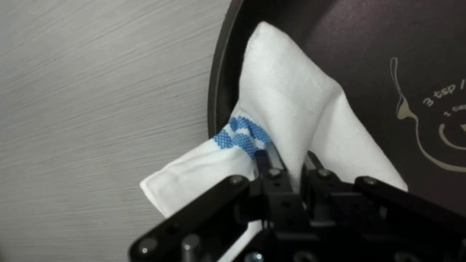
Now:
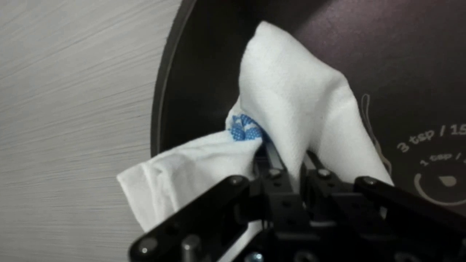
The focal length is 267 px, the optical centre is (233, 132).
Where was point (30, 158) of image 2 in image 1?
[65, 147]
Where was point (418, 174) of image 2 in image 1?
[442, 125]
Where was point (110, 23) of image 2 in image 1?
[149, 11]
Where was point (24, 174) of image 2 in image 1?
[58, 163]
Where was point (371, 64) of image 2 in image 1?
[398, 31]
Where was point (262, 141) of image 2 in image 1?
moved
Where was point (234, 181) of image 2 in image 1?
on the gripper
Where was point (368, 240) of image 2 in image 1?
on the gripper
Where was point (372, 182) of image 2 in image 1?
on the gripper
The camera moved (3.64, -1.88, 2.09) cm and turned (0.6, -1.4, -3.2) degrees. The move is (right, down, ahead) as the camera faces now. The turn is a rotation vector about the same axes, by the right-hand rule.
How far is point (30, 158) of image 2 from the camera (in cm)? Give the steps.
Same point in image 1: (65, 147)
Lens distortion: small
Without the rotation = (65, 147) rotated by (-0.6, 1.4, 3.2) degrees = (73, 140)
Parallax in x = 73 − 30 = 43 px
Pixels from centre = 73 − 233 = -160 px
Depth = (focal length × move right − pixels from centre × move ahead) ÷ parallax = (267 × 3.64 − (-160) × 2.09) ÷ 43 = (971.88 − (-334.4)) ÷ 43 = 1306.28 ÷ 43 = 30.4 cm
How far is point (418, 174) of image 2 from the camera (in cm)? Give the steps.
Same point in image 1: (442, 125)
Lens distortion: small
Without the rotation = (442, 125) rotated by (-0.6, 1.4, 3.2) degrees = (453, 140)
Parallax in x = 453 − 418 = 35 px
Pixels from centre = 453 − 233 = 220 px
Depth = (focal length × move right − pixels from centre × move ahead) ÷ parallax = (267 × 3.64 − 220 × 2.09) ÷ 35 = (971.88 − 459.8) ÷ 35 = 512.08 ÷ 35 = 14.6 cm
